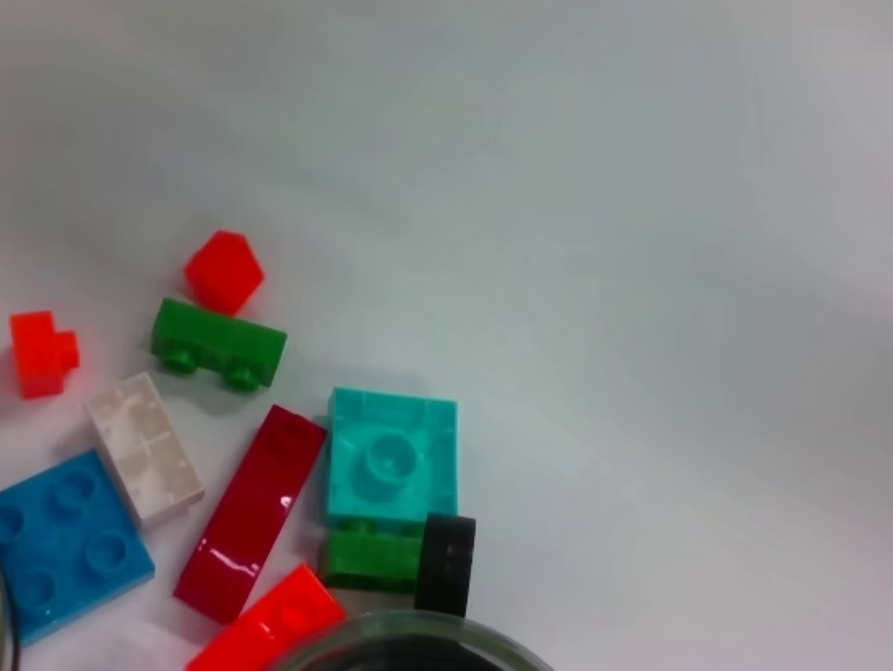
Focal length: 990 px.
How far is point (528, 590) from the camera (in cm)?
24.2
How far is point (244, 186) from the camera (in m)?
0.277
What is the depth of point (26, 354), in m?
0.226
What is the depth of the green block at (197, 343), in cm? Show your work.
Real size ≈ 3.1 cm
Edges: (152, 330), (277, 366)
Size in pixels = √((277 − 152)² + (366 − 330)²) = 130 px
Depth = focal length × real size / size in pixels = 990 × 3.1 / 130 = 23.6 cm
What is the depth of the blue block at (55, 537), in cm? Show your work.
Real size ≈ 3.1 cm
Edges: (27, 480), (90, 610)
Size in pixels = √((90 − 27)² + (610 − 480)²) = 144 px
Depth = focal length × real size / size in pixels = 990 × 3.1 / 144 = 21.3 cm
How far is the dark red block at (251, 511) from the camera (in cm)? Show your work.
Real size ≈ 4.9 cm
Edges: (201, 611), (299, 416)
Size in pixels = √((299 − 201)² + (611 − 416)²) = 218 px
Depth = focal length × real size / size in pixels = 990 × 4.9 / 218 = 22.3 cm
